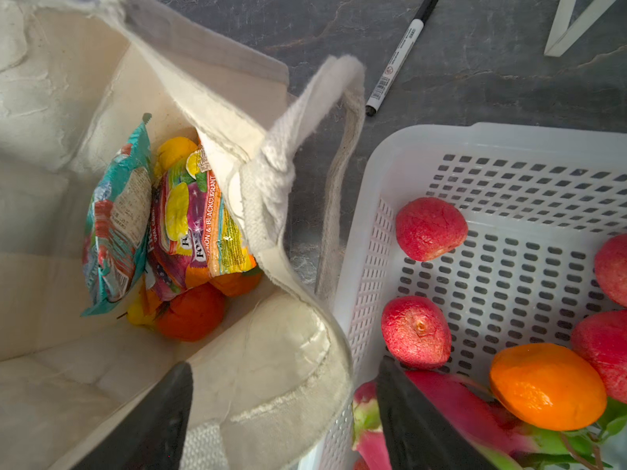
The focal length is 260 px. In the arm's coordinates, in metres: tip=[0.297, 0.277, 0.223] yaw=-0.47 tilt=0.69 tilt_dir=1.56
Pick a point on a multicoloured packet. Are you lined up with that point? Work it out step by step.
Multicoloured packet: pixel (113, 257)
Spot straight below the gripper: (345, 302)
Error right in the image ~ -0.152 m
Error up in the image ~ 0.044 m
Image right, in the arm's axes = (cos(yaw), sin(yaw)) = (cos(-0.47), sin(-0.47)) = (0.892, -0.453)
Image up, in the arm's axes = (-sin(yaw), cos(yaw)) = (0.453, 0.892)
Move = error right * image right + error up * image up = -0.152 * (0.892, -0.453) + 0.044 * (0.453, 0.892) = (-0.116, 0.108) m
New position = tip + move = (0.297, 0.277) + (-0.116, 0.108) = (0.181, 0.385) m
Length of the move = sqrt((-0.116)**2 + 0.108**2) = 0.158 m
Lined up (within 0.02 m)? 0.158 >= 0.02, so no
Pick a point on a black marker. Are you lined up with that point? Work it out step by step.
Black marker: pixel (393, 65)
Spot straight below the gripper: (345, 302)
Error right in the image ~ 0.060 m
Error up in the image ~ 0.237 m
Image right, in the arm's axes = (cos(yaw), sin(yaw)) = (cos(-0.47), sin(-0.47)) = (0.892, -0.453)
Image up, in the arm's axes = (-sin(yaw), cos(yaw)) = (0.453, 0.892)
Move = error right * image right + error up * image up = 0.060 * (0.892, -0.453) + 0.237 * (0.453, 0.892) = (0.161, 0.184) m
New position = tip + move = (0.297, 0.277) + (0.161, 0.184) = (0.458, 0.461) m
Length of the move = sqrt(0.161**2 + 0.184**2) = 0.244 m
Lined up (within 0.02 m)? 0.244 >= 0.02, so no
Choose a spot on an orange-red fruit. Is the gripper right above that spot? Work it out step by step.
Orange-red fruit: pixel (430, 224)
Spot straight below the gripper: (345, 302)
Error right in the image ~ 0.076 m
Error up in the image ~ 0.068 m
Image right, in the arm's axes = (cos(yaw), sin(yaw)) = (cos(-0.47), sin(-0.47)) = (0.892, -0.453)
Image up, in the arm's axes = (-sin(yaw), cos(yaw)) = (0.453, 0.892)
Move = error right * image right + error up * image up = 0.076 * (0.892, -0.453) + 0.068 * (0.453, 0.892) = (0.099, 0.026) m
New position = tip + move = (0.297, 0.277) + (0.099, 0.026) = (0.396, 0.303) m
Length of the move = sqrt(0.099**2 + 0.026**2) = 0.102 m
Lined up (within 0.02 m)? 0.102 >= 0.02, so no
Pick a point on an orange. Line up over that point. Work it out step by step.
Orange: pixel (547, 385)
Spot straight below the gripper: (345, 302)
Error right in the image ~ 0.138 m
Error up in the image ~ -0.040 m
Image right, in the arm's axes = (cos(yaw), sin(yaw)) = (cos(-0.47), sin(-0.47)) = (0.892, -0.453)
Image up, in the arm's axes = (-sin(yaw), cos(yaw)) = (0.453, 0.892)
Move = error right * image right + error up * image up = 0.138 * (0.892, -0.453) + (-0.040) * (0.453, 0.892) = (0.105, -0.098) m
New position = tip + move = (0.297, 0.277) + (0.105, -0.098) = (0.402, 0.179) m
Length of the move = sqrt(0.105**2 + (-0.098)**2) = 0.144 m
Lined up to begin with (within 0.02 m)? 0.144 >= 0.02, so no
